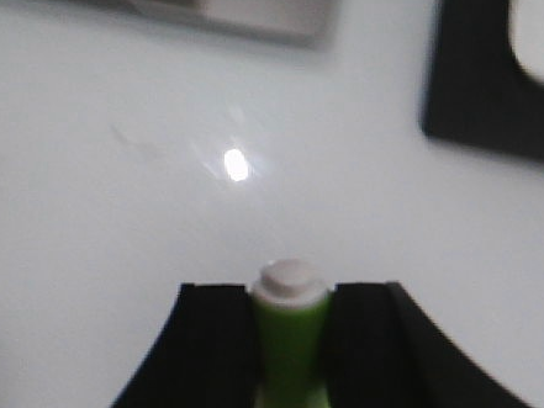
Between the green marker located at (294, 380) and the spot at pixel (337, 134), the one closer to the camera is the green marker located at (294, 380).
Comparing the spot at pixel (257, 327) with the spot at pixel (46, 109), the nearer to the camera is the spot at pixel (257, 327).
The spot at pixel (331, 396) and the green marker located at (294, 380) sit about 0.016 m from each other.
